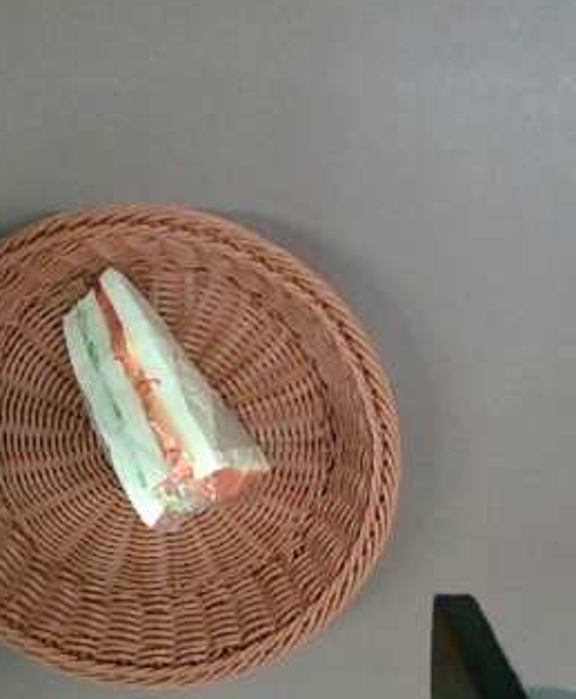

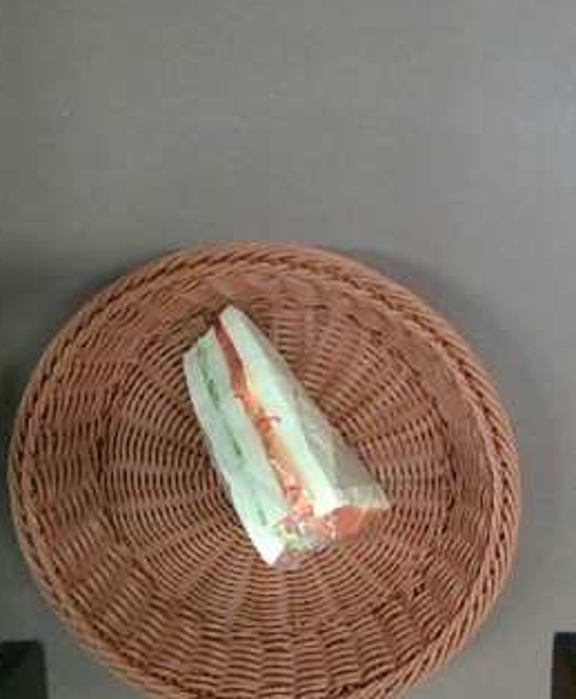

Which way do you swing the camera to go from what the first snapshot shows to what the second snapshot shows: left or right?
Left
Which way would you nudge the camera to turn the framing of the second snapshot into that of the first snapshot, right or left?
Right
